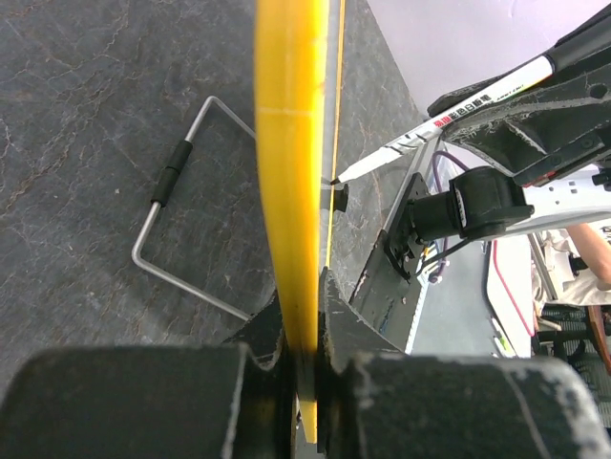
I'm wondering how far the point at (451, 445) is from the marker seen at (458, 105). Measure in centimetres. Format: JSON
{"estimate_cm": 20.1}

Need depth of the point at (24, 426) from the camera. Measure in centimetres. Format: JSON
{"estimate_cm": 3.0}

What's the depth to the marker seen at (458, 105), in centimetres? Format: JSON
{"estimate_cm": 19.8}

